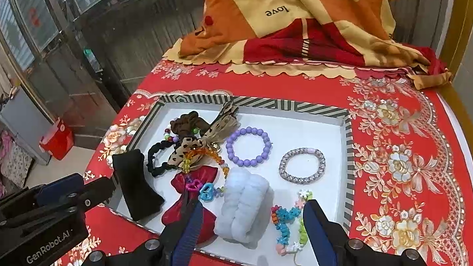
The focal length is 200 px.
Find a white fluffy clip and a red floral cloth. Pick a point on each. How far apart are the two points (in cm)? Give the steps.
White fluffy clip: at (245, 189), depth ≈ 22.0 cm
Red floral cloth: at (414, 198), depth ≈ 21.4 cm
Difference across the image ≈ 23.9 cm
Depth difference = 22.0 - 21.4 = 0.6 cm
Distance = sqrt(difference across the image^2 + depth difference^2) = sqrt(23.9^2 + 0.6^2) = 23.9 cm
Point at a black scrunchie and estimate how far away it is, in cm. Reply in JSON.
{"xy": [164, 144], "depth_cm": 31.5}
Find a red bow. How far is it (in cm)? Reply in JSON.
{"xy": [206, 174], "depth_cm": 27.0}
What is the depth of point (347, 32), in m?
0.367
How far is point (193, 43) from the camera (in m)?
0.493
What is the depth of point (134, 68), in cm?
90.3
